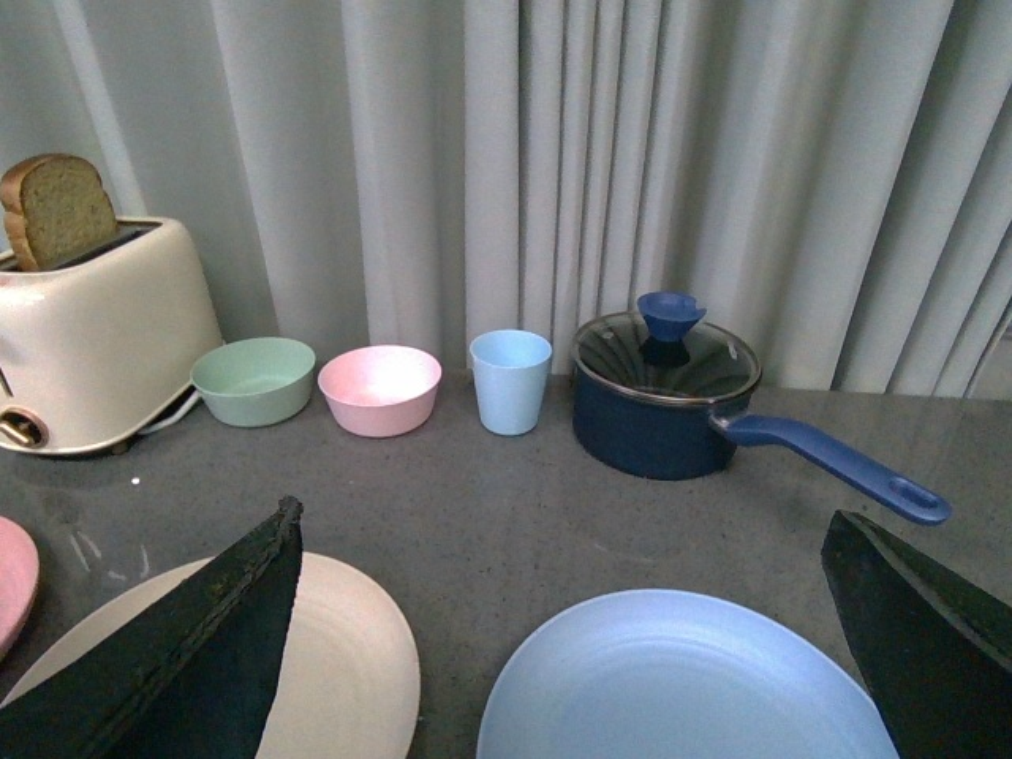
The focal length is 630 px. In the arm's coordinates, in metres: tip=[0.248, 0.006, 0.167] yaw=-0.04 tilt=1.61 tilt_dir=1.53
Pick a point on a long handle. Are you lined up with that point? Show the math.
Long handle: pixel (873, 478)
Spot straight below the gripper: below the image
Offset right in the image ≈ 0.235 m
Offset up in the image ≈ 0.264 m
Image right, in the arm's axes = (cos(yaw), sin(yaw)) = (cos(-0.04), sin(-0.04)) = (0.999, -0.040)
Image up, in the arm's axes = (-sin(yaw), cos(yaw)) = (0.040, 0.999)
Move = offset right * image right + offset up * image up = 0.235 * (0.999, -0.040) + 0.264 * (0.040, 0.999) = (0.245, 0.254) m
Target = tip + move = (0.248, 0.006) + (0.245, 0.254) = (0.493, 0.260) m
Distance to move = sqrt(0.245^2 + 0.254^2) = 0.353 m
Lined up (within 0.02 m)? 0.353 >= 0.02, so no
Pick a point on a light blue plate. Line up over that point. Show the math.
Light blue plate: pixel (638, 672)
Spot straight below the gripper: below the image
Offset right in the image ≈ 0.067 m
Offset up in the image ≈ 0.176 m
Image right, in the arm's axes = (cos(yaw), sin(yaw)) = (cos(-0.04), sin(-0.04)) = (0.999, -0.040)
Image up, in the arm's axes = (-sin(yaw), cos(yaw)) = (0.040, 0.999)
Move = offset right * image right + offset up * image up = 0.067 * (0.999, -0.040) + 0.176 * (0.040, 0.999) = (0.074, 0.173) m
Target = tip + move = (0.248, 0.006) + (0.074, 0.173) = (0.322, 0.179) m
Distance to move = sqrt(0.074^2 + 0.173^2) = 0.188 m
Lined up to begin with (within 0.02 m)? 0.188 >= 0.02, so no
